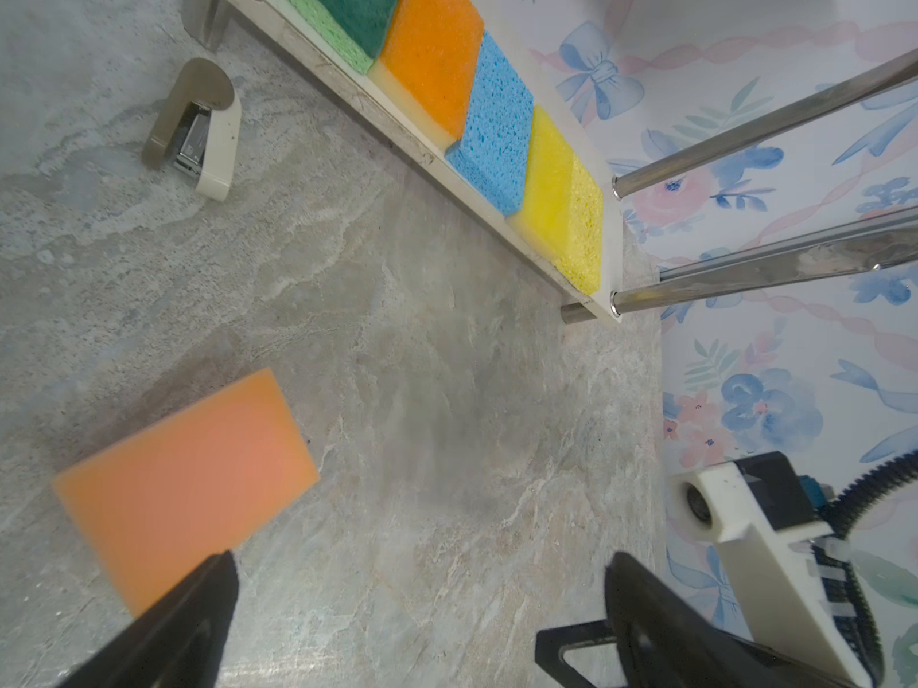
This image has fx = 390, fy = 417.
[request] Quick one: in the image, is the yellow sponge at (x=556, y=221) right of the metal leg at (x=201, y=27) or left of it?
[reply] Right
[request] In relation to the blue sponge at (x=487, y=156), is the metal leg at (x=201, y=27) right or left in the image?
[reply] Left
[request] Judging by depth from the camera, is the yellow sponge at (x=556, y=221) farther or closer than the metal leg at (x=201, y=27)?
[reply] Farther
